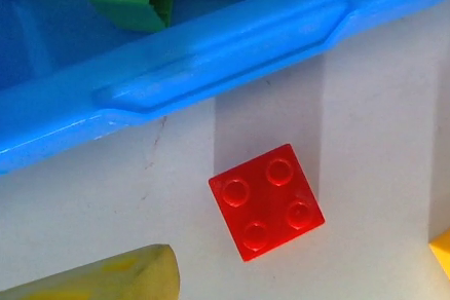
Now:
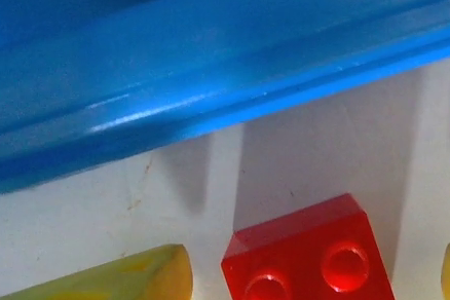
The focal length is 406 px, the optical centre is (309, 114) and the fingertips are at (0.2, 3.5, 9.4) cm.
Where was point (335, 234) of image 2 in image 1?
[272, 156]
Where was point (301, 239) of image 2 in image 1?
[253, 161]
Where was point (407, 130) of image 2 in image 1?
[315, 104]
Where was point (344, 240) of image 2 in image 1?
[277, 157]
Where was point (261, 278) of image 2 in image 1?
[231, 182]
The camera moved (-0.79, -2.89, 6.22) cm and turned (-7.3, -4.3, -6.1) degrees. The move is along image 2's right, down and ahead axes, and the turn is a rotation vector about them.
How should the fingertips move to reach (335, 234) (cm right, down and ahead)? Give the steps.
Match in image 1: (272, 156)
Lens distortion: small
Corrected for the turn = (272, 156) rotated by (7.3, 4.3, 6.1) degrees = (301, 102)
Disparity in y = 102 − 234 = -132 px
Pixels from centre = 102 − 114 = -12 px
Depth = (focal length × move down − pixels from centre × move ahead) / disparity = (406 × (-2.89) − (-12) × 6.22) / (-132) = (-1173.34 − (-74.64)) / (-132) = -1098.7 / (-132) = 8.3 cm
Right of the camera = (x − centre x) × depth / focal length = (335 − 309) × 8.3 / 406 = 0.5 cm
Down from the camera = (y − centre y) × depth / focal length = (234 − 114) × 8.3 / 406 = 2.5 cm
Offset = (right, down, depth) − fingertips = (0.5, 2.5, 8.3) − (0.2, 3.5, 9.4) = (0.3, -1.0, -1.1) cm
Would the fingertips close on that exact spot? maybe
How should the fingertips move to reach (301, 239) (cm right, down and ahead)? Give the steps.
Match in image 1: (253, 161)
Lens distortion: small
Corrected for the turn = (253, 161) rotated by (7.3, 4.3, 6.1) degrees = (282, 104)
Disparity in y = 104 − 239 = -135 px
Pixels from centre = 104 − 114 = -10 px
Depth = (focal length × move down − pixels from centre × move ahead) / disparity = (406 × (-2.89) − (-10) × 6.22) / (-135) = (-1173.34 − (-62.2)) / (-135) = -1111.14 / (-135) = 8.2 cm
Right of the camera = (x − centre x) × depth / focal length = (301 − 309) × 8.2 / 406 = -0.2 cm
Down from the camera = (y − centre y) × depth / focal length = (239 − 114) × 8.2 / 406 = 2.5 cm
Offset = (right, down, depth) − fingertips = (-0.2, 2.5, 8.2) − (0.2, 3.5, 9.4) = (-0.4, -1.0, -1.2) cm
Would the fingertips close on that exact spot? maybe
